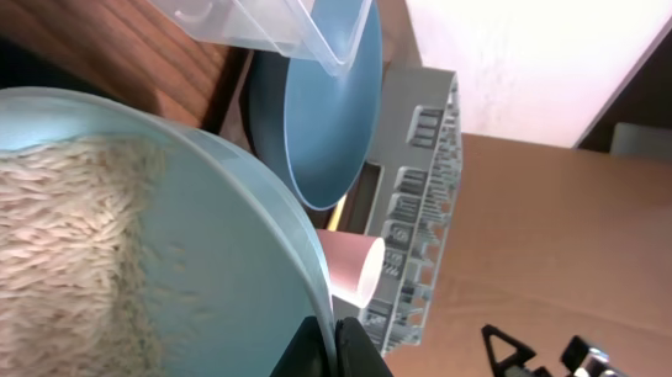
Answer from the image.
closer: pixel <376, 49> or pixel <613, 201>	pixel <376, 49>
measured depth of pixel <210, 123>	27.5 cm
lens-to-pixel <620, 102> distance	83.3 cm
measured depth of pixel <160, 271>	11.9 cm
pixel <449, 322> compared to pixel <363, 110>, nearer	pixel <363, 110>
distance pixel <363, 110> to pixel <376, 49>	6.4 cm
